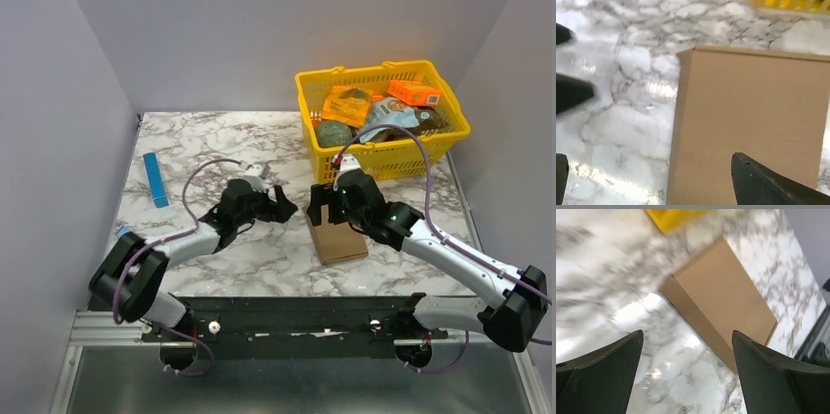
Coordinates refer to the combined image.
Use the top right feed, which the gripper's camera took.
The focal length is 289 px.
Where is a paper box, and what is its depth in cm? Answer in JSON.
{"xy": [753, 144], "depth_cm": 27.8}
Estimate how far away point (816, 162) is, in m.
0.268
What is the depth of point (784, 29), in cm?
30.6
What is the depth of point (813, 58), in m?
0.271
